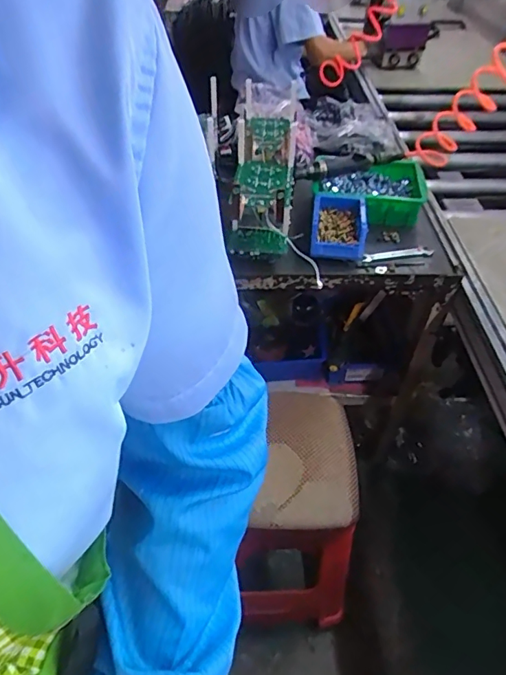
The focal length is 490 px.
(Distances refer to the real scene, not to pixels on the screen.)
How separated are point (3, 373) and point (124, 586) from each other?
0.230m

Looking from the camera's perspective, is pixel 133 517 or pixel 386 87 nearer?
pixel 133 517

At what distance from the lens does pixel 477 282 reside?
0.973m

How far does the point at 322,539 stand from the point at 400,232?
26.57 inches

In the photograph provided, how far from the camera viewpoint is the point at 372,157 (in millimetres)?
1111

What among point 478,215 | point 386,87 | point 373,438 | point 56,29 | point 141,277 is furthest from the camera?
point 386,87

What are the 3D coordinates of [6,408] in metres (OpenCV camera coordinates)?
(-0.082, 0.024, 0.164)

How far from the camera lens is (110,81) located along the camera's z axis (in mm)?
163

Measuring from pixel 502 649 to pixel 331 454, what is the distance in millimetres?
767

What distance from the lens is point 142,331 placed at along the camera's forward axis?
203mm

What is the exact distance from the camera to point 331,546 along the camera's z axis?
3.202 ft

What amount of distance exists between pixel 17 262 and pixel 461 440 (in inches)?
53.86

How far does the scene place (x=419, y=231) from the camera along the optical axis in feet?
3.621

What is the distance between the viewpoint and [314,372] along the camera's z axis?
1.230m

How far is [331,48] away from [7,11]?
5.802 ft

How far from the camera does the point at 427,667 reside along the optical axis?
107.8 cm

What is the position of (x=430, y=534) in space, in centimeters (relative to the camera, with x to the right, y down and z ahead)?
(49.4, 55.0, 136.9)

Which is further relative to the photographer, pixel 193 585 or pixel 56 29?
pixel 193 585

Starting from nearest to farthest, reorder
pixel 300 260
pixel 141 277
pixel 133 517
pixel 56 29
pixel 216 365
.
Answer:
pixel 56 29
pixel 141 277
pixel 216 365
pixel 133 517
pixel 300 260

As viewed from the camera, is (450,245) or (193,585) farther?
(450,245)

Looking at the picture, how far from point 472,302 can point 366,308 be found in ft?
1.198

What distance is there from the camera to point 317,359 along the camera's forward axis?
1.204 metres

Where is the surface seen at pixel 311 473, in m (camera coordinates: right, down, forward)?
(0.109, 0.254, 0.912)
